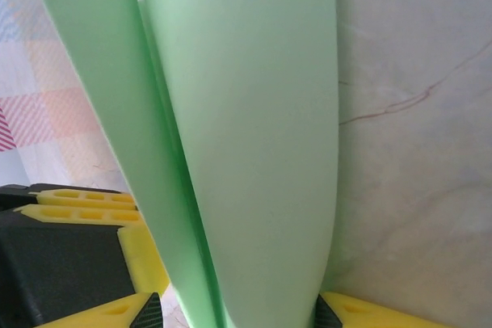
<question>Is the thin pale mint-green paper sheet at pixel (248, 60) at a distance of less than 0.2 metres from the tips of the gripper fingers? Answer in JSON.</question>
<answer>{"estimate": true}</answer>
